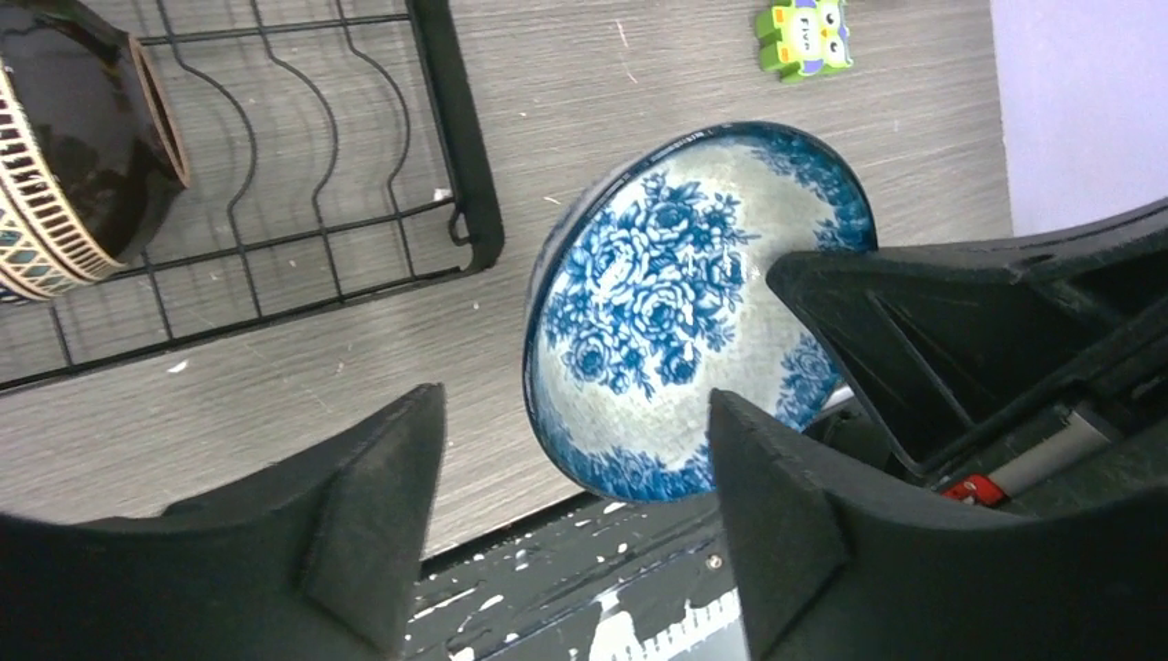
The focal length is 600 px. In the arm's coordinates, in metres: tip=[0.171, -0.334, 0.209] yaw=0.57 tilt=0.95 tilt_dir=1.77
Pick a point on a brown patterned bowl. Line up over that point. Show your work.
Brown patterned bowl: at (69, 152)
Where the gripper would land: (540, 397)
Gap right in the picture ≈ -0.120 m
Gap up in the picture ≈ 0.071 m
Picture right, in the arm's axes = (cos(yaw), sin(yaw)) = (cos(0.57), sin(0.57)) = (0.842, 0.540)
Picture up, in the arm's axes = (-sin(yaw), cos(yaw)) = (-0.540, 0.842)
Move = gap right * picture right + gap up * picture up = -0.120 * (0.842, 0.540) + 0.071 * (-0.540, 0.842) = (-0.139, -0.005) m
New position = tip + move = (0.171, -0.334) + (-0.139, -0.005) = (0.032, -0.339) m
Length of the move = sqrt((-0.139)^2 + (-0.005)^2) = 0.139 m
Lined up to begin with (within 0.02 m)? 0.139 >= 0.02, so no
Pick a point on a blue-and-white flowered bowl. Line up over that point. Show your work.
Blue-and-white flowered bowl: at (689, 303)
Where the gripper would land: (540, 397)
Gap right in the picture ≈ 0.068 m
Gap up in the picture ≈ 0.029 m
Picture right, in the arm's axes = (cos(yaw), sin(yaw)) = (cos(0.57), sin(0.57)) = (0.842, 0.540)
Picture up, in the arm's axes = (-sin(yaw), cos(yaw)) = (-0.540, 0.842)
Move = gap right * picture right + gap up * picture up = 0.068 * (0.842, 0.540) + 0.029 * (-0.540, 0.842) = (0.042, 0.061) m
New position = tip + move = (0.171, -0.334) + (0.042, 0.061) = (0.213, -0.273) m
Length of the move = sqrt(0.042^2 + 0.061^2) = 0.074 m
Lined up to begin with (within 0.02 m)? 0.074 >= 0.02, so no
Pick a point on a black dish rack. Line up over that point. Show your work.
Black dish rack: at (448, 137)
Where the gripper would land: (540, 397)
Gap right in the picture ≈ 0.009 m (measured parallel to the ground, though from here the point appears left of the landing spot)
Gap up in the picture ≈ 0.113 m
Picture right, in the arm's axes = (cos(yaw), sin(yaw)) = (cos(0.57), sin(0.57)) = (0.842, 0.540)
Picture up, in the arm's axes = (-sin(yaw), cos(yaw)) = (-0.540, 0.842)
Move = gap right * picture right + gap up * picture up = 0.009 * (0.842, 0.540) + 0.113 * (-0.540, 0.842) = (-0.053, 0.100) m
New position = tip + move = (0.171, -0.334) + (-0.053, 0.100) = (0.118, -0.234) m
Length of the move = sqrt((-0.053)^2 + 0.100^2) = 0.113 m
Lined up to begin with (within 0.02 m)? 0.113 >= 0.02, so no
